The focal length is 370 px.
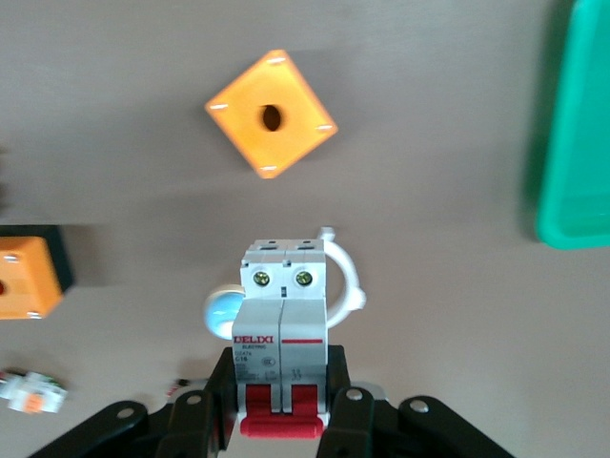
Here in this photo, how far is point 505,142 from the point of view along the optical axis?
37.1 cm

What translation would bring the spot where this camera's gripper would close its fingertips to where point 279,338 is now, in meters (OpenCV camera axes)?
(0.001, -0.020, -0.028)

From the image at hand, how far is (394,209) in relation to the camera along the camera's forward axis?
0.398m

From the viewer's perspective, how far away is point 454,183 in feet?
1.272

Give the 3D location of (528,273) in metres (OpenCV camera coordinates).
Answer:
(0.263, 0.051, 0.436)

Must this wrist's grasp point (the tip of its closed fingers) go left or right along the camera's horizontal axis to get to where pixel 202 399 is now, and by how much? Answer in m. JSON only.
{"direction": "left", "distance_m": 0.022}

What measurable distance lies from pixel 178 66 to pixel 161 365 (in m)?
0.366

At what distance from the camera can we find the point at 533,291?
0.446m

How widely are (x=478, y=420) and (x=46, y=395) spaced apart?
0.595 meters

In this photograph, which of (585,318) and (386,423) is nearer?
(386,423)

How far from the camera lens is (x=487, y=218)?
405 millimetres

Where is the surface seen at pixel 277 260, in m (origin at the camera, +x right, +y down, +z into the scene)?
(-0.012, 0.013, 0.155)

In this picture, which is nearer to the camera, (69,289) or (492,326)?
(69,289)

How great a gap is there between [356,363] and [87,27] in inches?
18.41

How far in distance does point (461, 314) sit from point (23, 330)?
54.4 cm

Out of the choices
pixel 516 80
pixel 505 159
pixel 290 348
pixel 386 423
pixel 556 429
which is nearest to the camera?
pixel 386 423

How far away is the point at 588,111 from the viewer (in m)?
0.360

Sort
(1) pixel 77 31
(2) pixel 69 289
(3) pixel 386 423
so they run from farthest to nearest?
(2) pixel 69 289 > (1) pixel 77 31 > (3) pixel 386 423

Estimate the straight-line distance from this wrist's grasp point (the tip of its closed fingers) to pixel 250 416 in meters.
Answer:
0.029

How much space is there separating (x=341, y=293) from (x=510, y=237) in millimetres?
202

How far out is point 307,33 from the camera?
327mm

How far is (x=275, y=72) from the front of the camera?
282 millimetres

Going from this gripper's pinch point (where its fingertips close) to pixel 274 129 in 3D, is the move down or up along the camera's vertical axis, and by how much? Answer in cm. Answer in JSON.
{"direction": "up", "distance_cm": 14.3}

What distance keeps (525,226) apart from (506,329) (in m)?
0.145

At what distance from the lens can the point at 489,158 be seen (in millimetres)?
377

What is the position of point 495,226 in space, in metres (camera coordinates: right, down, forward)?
(0.209, -0.004, 0.409)
